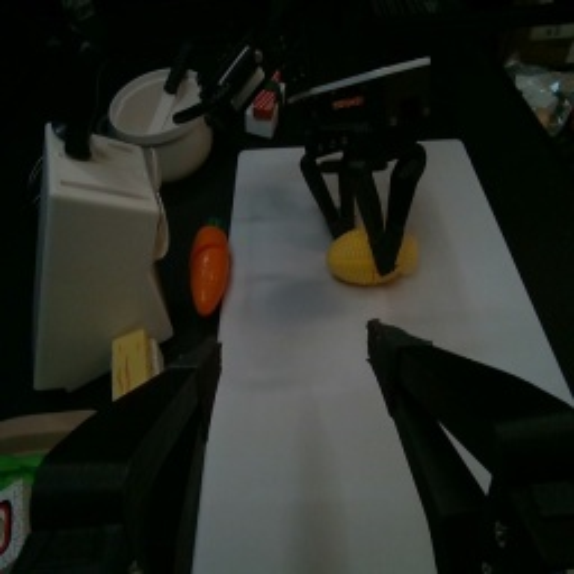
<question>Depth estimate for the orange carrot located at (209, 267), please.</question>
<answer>13.2 in</answer>
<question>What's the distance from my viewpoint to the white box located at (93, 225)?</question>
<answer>9.9 in</answer>
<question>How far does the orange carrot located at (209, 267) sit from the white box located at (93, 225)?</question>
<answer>4.3 in</answer>
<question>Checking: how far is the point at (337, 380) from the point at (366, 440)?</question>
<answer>1.8 in</answer>
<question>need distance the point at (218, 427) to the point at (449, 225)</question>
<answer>11.3 in</answer>
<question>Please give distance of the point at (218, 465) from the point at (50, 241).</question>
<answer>6.8 in</answer>
